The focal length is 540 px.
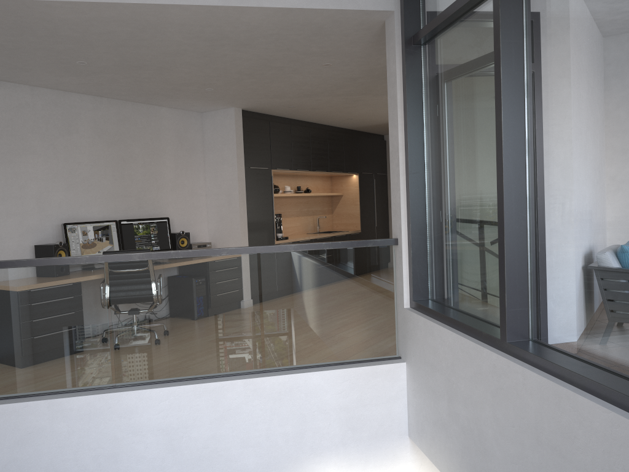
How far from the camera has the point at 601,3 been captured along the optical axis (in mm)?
2112

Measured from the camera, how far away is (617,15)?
2036mm

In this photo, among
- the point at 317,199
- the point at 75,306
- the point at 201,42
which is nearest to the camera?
the point at 75,306

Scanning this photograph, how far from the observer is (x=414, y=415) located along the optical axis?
3.85 m

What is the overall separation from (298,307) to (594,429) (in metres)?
2.20

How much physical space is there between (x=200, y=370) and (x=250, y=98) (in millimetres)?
3939

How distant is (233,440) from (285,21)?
2981 mm

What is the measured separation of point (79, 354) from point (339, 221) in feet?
23.5

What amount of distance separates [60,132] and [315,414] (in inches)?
162

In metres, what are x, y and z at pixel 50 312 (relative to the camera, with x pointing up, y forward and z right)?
(-0.50, 3.56, -1.73)

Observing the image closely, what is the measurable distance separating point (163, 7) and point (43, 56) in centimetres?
161

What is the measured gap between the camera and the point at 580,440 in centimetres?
211

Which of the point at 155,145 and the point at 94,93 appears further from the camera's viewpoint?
the point at 155,145

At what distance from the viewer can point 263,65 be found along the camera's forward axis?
5.15m

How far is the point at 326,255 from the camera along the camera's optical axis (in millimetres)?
3906

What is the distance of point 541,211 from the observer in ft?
8.38

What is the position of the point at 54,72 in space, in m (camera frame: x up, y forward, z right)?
(1.52, 5.07, -2.42)

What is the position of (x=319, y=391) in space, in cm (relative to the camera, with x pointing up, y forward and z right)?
(-109, 384, 3)

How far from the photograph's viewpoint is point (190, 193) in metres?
7.40

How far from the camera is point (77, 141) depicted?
599cm

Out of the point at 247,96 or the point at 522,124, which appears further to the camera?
the point at 247,96

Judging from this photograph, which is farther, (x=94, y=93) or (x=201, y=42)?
(x=94, y=93)

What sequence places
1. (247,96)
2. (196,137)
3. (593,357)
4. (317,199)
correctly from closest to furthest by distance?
1. (593,357)
2. (247,96)
3. (196,137)
4. (317,199)
